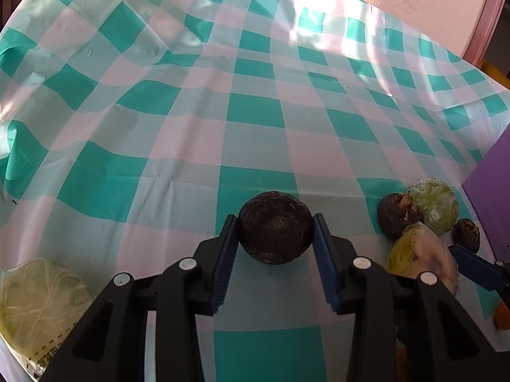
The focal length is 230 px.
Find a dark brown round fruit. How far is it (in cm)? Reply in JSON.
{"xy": [276, 229], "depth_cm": 10.9}
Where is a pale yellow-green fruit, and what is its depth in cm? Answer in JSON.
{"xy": [418, 251], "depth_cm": 10.8}
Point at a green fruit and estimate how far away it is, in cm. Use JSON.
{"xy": [434, 196], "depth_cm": 15.8}
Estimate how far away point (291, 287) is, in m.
0.114
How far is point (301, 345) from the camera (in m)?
0.091
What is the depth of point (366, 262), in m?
0.076
